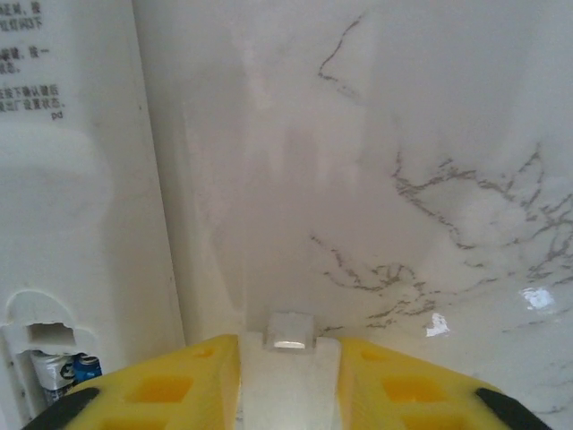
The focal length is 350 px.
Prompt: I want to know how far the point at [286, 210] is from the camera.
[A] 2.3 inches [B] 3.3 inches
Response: B

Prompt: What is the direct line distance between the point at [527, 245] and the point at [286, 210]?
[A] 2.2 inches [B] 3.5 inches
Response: A

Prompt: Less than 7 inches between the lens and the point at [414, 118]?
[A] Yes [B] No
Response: A

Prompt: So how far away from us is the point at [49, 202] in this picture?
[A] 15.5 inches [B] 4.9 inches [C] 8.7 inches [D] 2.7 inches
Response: D

